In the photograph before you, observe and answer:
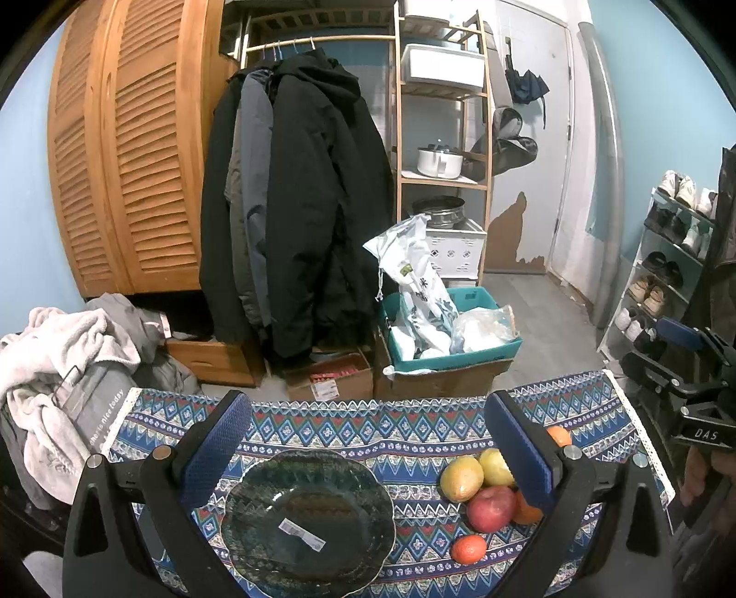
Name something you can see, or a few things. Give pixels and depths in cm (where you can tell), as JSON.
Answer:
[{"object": "wooden shelf", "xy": [442, 138], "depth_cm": 92.4}, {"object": "red apple", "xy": [491, 508], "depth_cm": 27.8}, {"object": "yellow mango", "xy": [461, 479], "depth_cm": 32.4}, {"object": "patterned tablecloth", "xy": [405, 437], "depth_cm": 42.9}, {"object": "shoe rack", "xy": [667, 267]}, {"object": "small tangerine", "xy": [468, 549]}]

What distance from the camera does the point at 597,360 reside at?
1.058 metres

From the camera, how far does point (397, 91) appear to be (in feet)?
2.058

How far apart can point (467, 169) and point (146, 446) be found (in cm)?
120.1

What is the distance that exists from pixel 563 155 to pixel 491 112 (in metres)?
1.196

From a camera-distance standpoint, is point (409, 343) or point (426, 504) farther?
point (409, 343)

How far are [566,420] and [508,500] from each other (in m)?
0.272

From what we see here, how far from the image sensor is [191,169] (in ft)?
1.753

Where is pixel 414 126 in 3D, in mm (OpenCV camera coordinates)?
(182, -698, 899)

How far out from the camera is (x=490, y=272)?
1.796 m

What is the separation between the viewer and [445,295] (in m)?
0.802

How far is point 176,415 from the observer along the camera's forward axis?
0.437 meters

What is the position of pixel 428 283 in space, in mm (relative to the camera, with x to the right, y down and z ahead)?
(170, -74, 765)

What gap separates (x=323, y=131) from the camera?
1.738 feet

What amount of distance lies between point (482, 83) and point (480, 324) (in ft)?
2.255

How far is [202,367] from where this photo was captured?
0.892 meters

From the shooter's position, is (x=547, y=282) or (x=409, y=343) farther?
(x=547, y=282)

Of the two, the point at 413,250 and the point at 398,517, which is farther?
the point at 413,250
